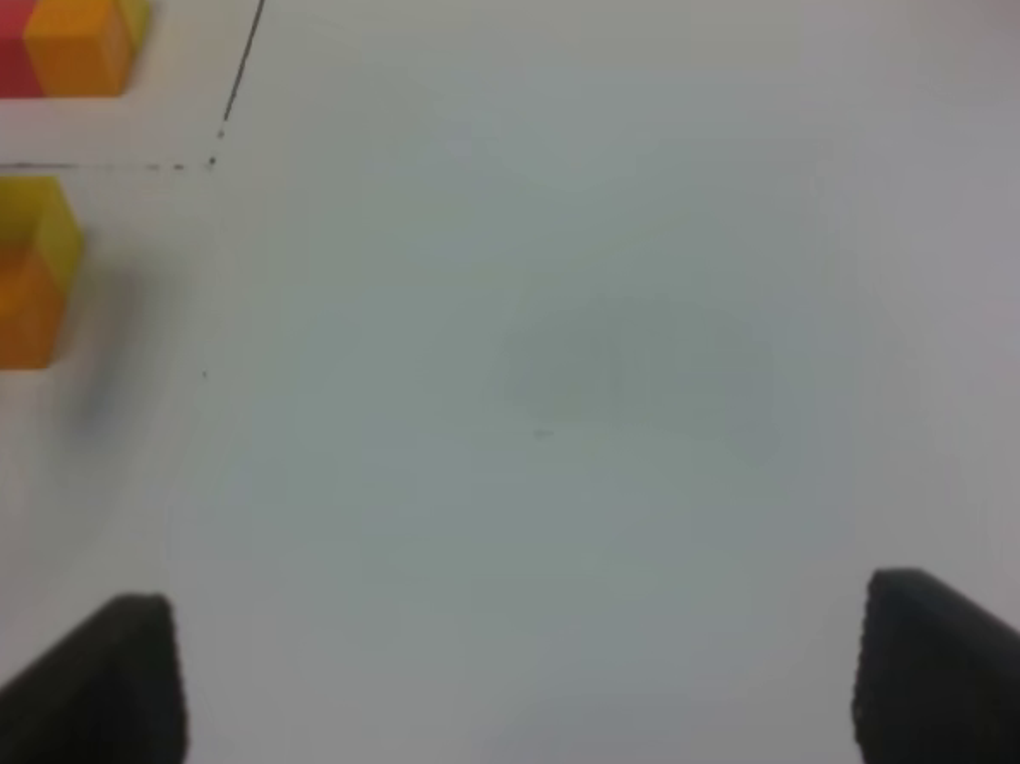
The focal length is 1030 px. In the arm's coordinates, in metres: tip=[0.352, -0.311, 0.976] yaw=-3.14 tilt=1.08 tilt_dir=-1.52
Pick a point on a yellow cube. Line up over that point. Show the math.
Yellow cube: at (4, 213)
Where the gripper would land: below the picture
Error right in the picture ≈ -0.224 m
Error up in the picture ≈ 0.294 m
Picture right, in the arm's axes = (cos(yaw), sin(yaw)) = (cos(-3.14), sin(-3.14)) = (-1.000, -0.002)
Picture up, in the arm's axes = (-sin(yaw), cos(yaw)) = (0.002, -1.000)
Move = error right × picture right + error up × picture up = -0.224 × (-1.000, -0.002) + 0.294 × (0.002, -1.000) = (0.225, -0.294) m
Goal = tip + move = (0.352, -0.311) + (0.225, -0.294) = (0.577, -0.605) m
Length of the move = √(0.225² + (-0.294)²) = 0.370 m
Lined up before the move (within 0.02 m)? 0.370 ≥ 0.02, so no
